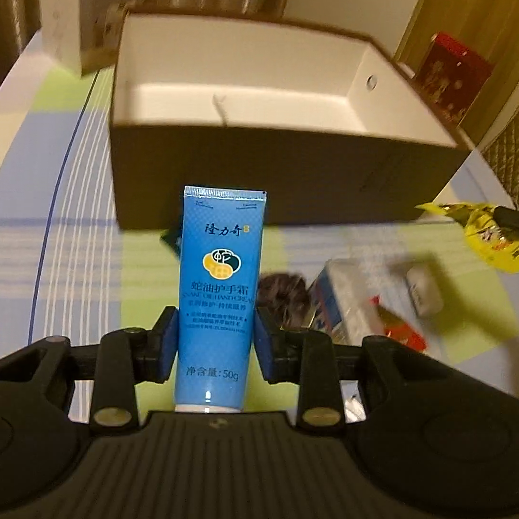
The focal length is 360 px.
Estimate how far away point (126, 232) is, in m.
0.31
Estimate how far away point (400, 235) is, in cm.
36.4
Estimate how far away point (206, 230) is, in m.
0.13
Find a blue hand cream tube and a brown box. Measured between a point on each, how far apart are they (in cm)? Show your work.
Blue hand cream tube: at (220, 253), depth ≈ 13.1 cm
Brown box: at (305, 115), depth ≈ 46.8 cm
Gap in the image plane ≈ 20.6 cm
Depth gap = 46.8 − 13.1 = 33.7 cm
Straight-line distance = √(gap in the image plane² + depth gap²) = √(20.6² + 33.7²) = 39.5 cm
